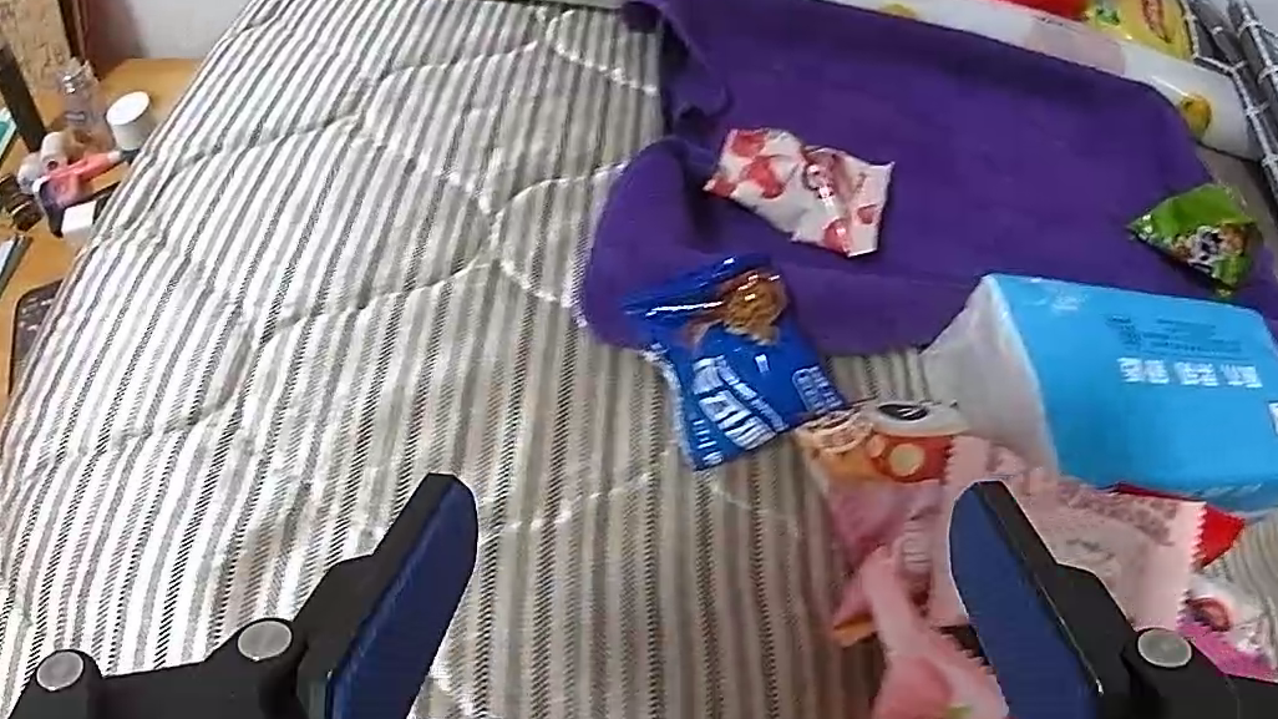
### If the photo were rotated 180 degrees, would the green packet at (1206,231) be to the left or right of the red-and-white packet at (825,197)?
left

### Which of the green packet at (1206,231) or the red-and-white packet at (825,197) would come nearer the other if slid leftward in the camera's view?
the green packet

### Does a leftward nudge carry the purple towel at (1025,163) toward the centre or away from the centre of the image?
toward the centre

